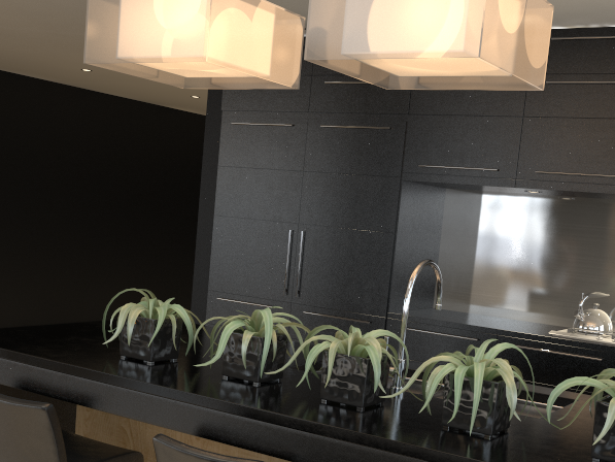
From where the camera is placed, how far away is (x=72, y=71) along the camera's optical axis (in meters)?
8.83

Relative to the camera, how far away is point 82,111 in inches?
399

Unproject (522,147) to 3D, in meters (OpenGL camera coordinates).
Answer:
(1.22, 0.46, -5.26)

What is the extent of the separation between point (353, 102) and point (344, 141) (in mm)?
248

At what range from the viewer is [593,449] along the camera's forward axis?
2.18m

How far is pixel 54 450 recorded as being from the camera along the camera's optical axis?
107 inches

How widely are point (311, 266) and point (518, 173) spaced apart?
148 cm

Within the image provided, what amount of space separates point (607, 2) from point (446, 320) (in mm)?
1987

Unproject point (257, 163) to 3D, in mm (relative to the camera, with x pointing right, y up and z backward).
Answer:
(-343, 451, -6220)

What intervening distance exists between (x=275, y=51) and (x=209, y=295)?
3.40m

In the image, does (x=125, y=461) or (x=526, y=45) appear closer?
(x=526, y=45)

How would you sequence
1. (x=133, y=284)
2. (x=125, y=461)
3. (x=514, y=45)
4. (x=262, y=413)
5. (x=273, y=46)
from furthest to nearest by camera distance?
(x=133, y=284)
(x=273, y=46)
(x=125, y=461)
(x=514, y=45)
(x=262, y=413)

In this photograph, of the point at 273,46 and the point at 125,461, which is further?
the point at 273,46

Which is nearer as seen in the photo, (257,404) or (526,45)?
(257,404)

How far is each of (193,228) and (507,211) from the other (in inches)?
258

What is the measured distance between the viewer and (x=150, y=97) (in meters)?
10.5

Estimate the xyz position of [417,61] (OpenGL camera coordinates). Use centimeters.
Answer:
(32, 50, -276)

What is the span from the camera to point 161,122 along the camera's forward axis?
11.3 meters

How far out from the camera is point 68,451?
299 centimetres

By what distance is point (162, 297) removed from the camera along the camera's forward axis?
11516 mm

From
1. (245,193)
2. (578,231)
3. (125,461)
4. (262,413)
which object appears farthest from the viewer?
(245,193)

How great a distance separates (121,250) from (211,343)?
8176 millimetres

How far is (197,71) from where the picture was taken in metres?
3.37
